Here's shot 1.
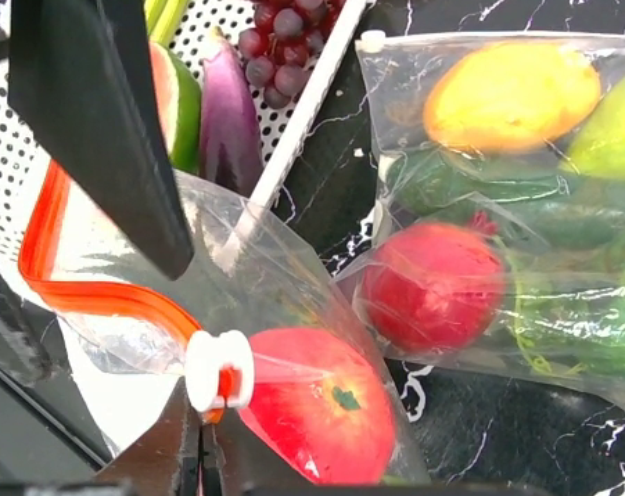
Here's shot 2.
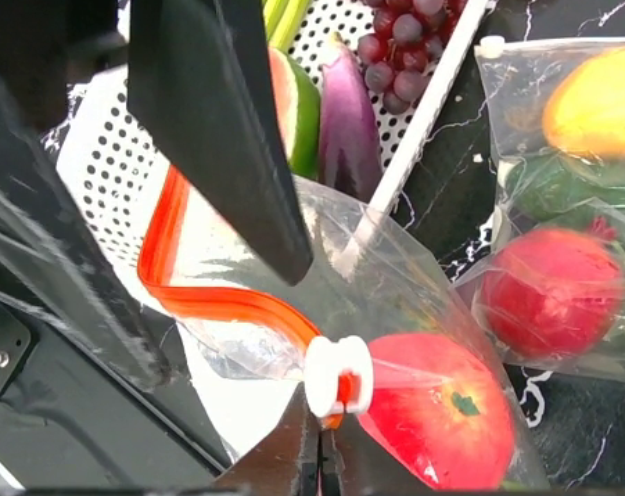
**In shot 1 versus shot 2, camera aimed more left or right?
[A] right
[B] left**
A

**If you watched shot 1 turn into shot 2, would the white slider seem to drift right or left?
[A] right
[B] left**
A

